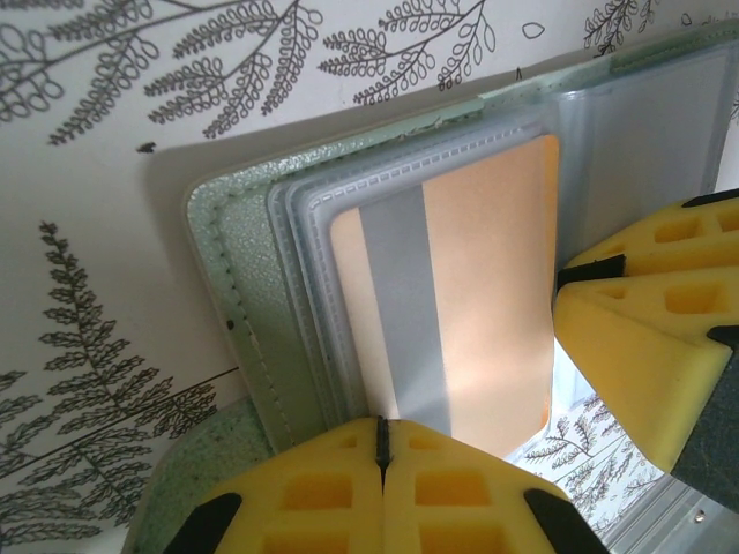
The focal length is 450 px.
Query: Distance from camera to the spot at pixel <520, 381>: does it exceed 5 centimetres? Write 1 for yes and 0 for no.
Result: 1
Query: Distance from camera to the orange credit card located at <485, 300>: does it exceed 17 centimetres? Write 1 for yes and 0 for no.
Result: 0
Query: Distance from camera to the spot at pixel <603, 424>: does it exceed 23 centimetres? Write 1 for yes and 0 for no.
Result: 0
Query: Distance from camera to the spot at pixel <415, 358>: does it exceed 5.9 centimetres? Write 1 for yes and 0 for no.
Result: 1
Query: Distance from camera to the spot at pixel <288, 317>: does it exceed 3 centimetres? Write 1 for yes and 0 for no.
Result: 1
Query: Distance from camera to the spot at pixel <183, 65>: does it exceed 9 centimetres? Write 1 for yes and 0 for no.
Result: 0
